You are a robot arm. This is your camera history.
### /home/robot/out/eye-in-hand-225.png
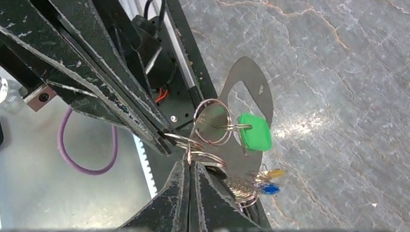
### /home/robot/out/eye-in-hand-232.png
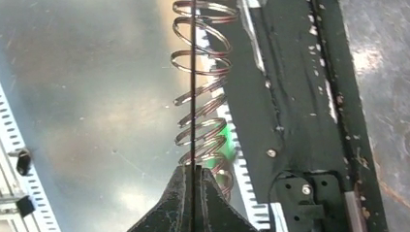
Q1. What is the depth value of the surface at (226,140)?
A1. 48.4 cm.

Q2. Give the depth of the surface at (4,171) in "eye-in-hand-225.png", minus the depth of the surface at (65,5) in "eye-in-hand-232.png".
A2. 12.0 cm.

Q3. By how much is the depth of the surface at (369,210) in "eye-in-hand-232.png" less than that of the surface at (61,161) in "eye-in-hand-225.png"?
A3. 13.2 cm.

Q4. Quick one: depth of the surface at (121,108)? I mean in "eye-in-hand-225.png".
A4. 14.6 cm.

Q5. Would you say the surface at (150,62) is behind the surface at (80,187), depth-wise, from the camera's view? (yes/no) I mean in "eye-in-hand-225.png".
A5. No.

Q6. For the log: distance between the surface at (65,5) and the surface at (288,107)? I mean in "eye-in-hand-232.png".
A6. 30.4 cm.

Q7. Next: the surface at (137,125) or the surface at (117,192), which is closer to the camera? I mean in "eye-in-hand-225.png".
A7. The surface at (137,125).

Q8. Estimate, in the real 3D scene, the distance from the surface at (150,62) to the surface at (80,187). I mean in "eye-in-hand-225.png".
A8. 26.7 cm.

